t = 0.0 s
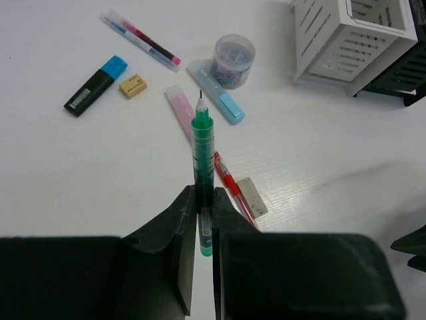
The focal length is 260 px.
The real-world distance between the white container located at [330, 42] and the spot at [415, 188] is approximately 26.2 centimeters.
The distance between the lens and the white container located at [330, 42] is 34.2 centimeters.
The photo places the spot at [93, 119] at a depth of 35.2 centimeters.
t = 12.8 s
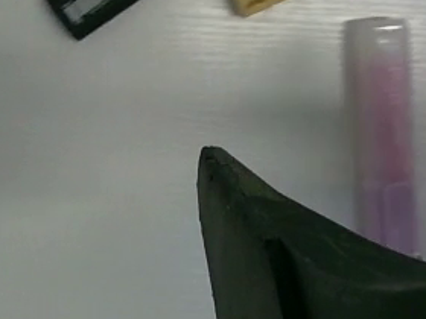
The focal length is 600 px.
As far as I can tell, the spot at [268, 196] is 11.2 centimeters from the camera.
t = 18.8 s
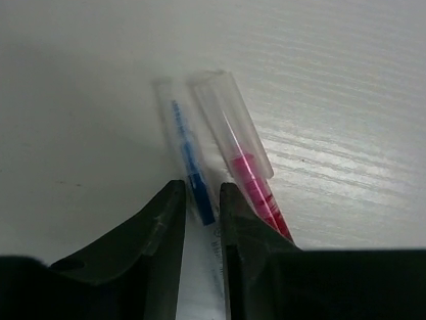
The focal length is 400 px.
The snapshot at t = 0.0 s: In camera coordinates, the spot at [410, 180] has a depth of 40.3 centimeters.
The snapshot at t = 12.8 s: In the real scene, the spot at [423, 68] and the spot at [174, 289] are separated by 15.8 centimeters, point to point.
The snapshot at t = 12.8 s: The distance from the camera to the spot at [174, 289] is 29.9 centimeters.
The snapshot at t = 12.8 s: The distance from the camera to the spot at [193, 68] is 27.1 centimeters.
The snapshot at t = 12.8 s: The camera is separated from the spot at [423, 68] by 29.3 centimeters.
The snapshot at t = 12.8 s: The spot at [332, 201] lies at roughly 30.2 centimeters from the camera.
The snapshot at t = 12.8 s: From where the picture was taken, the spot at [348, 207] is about 30.5 centimeters away.
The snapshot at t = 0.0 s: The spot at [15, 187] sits 30.8 centimeters from the camera.
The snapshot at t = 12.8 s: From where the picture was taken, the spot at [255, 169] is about 29.0 centimeters away.
